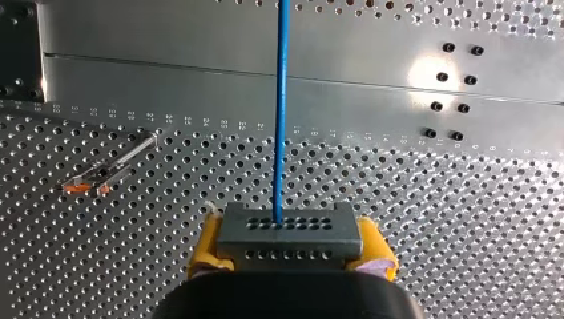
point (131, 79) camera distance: 42 cm
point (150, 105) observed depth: 43 cm
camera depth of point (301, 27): 41 cm
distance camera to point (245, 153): 45 cm
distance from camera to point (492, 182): 46 cm
